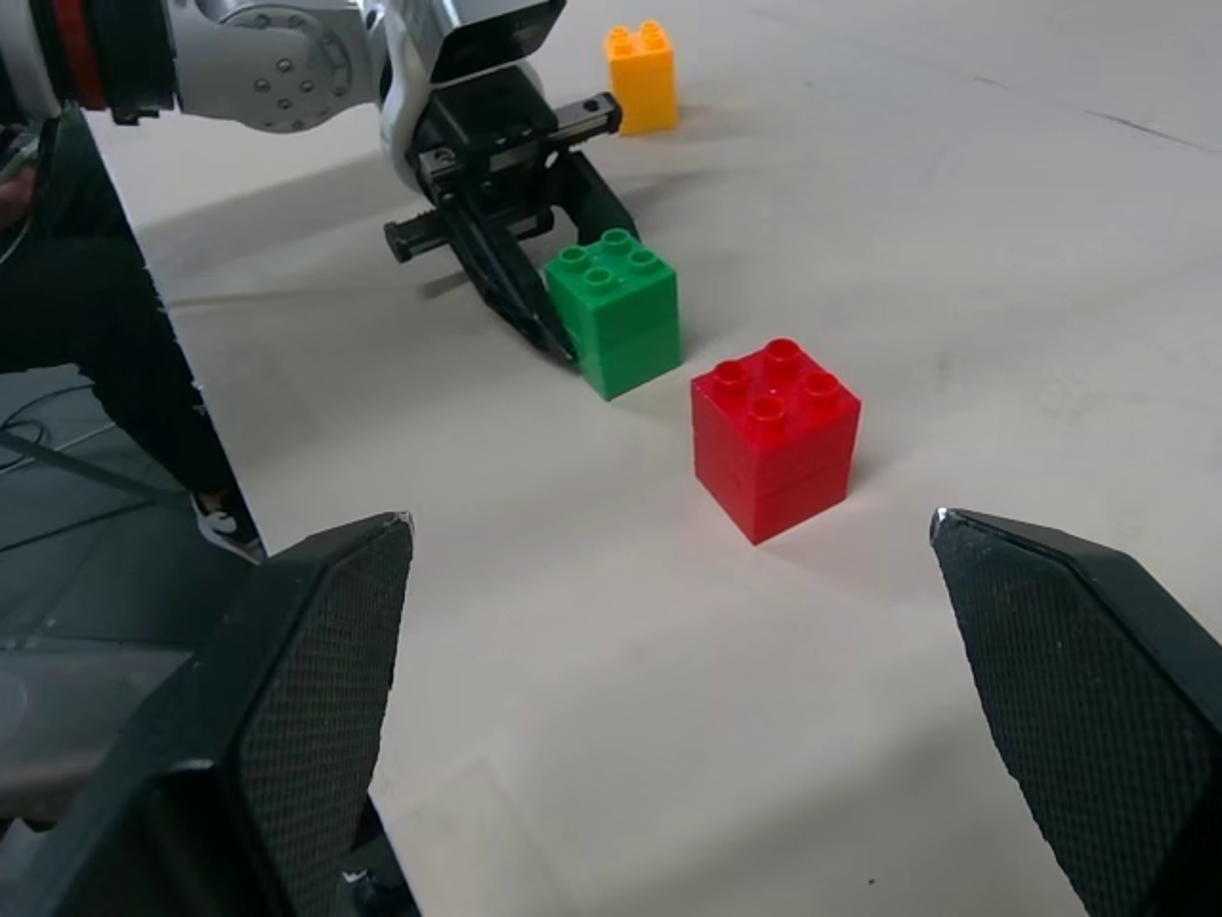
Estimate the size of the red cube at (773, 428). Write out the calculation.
Actual size ≈ 4.7 cm
Edges: (739, 360), (817, 515)
Apparent size = √((817 - 739)² + (515 - 360)²) = 174 px
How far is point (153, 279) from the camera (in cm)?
33.7
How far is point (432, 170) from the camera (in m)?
0.26
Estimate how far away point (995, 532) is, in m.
0.09
